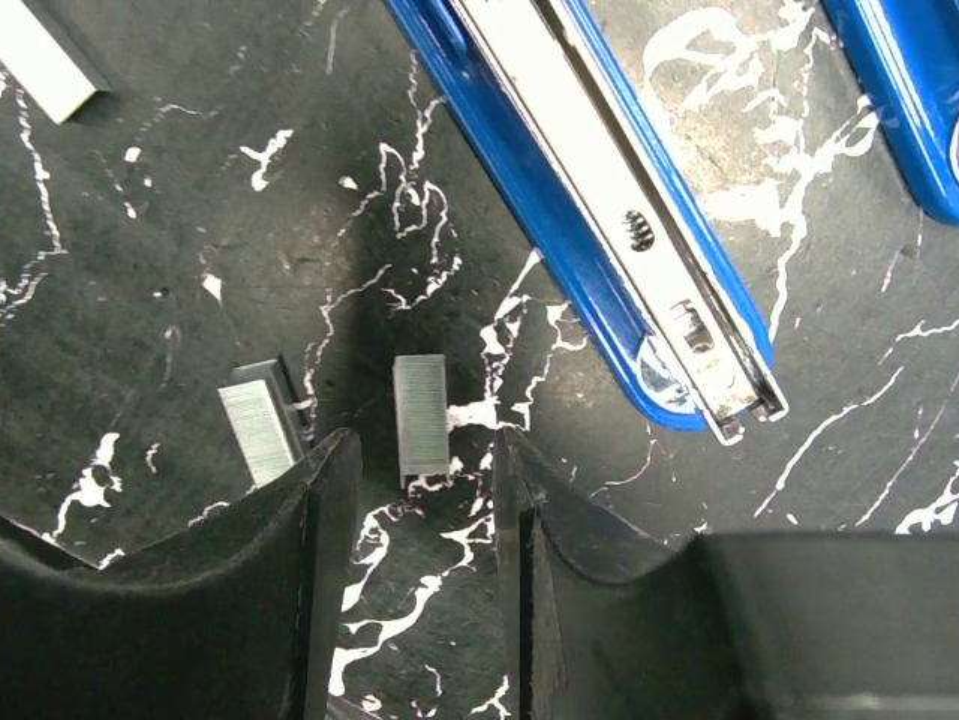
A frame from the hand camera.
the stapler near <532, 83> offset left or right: 2.2 centimeters right
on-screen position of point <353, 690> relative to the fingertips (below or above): below
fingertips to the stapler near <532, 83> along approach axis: 3.3 centimeters
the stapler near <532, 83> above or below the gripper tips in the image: above
